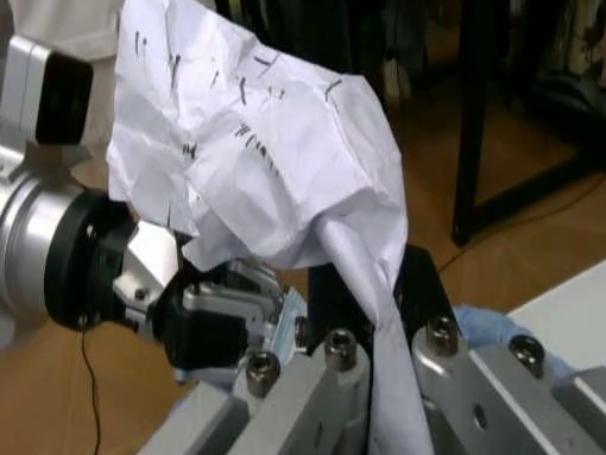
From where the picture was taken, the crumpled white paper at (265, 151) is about eleven centimetres away.
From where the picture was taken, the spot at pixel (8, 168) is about twenty-three centimetres away.
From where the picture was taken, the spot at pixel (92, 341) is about one hundred forty centimetres away.
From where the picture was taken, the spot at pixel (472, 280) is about one hundred twenty-seven centimetres away.
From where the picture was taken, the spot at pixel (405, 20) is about one hundred seventy-nine centimetres away.
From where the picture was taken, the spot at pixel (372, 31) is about one hundred eighty-five centimetres away.
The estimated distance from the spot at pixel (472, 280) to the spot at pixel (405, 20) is one hundred centimetres.
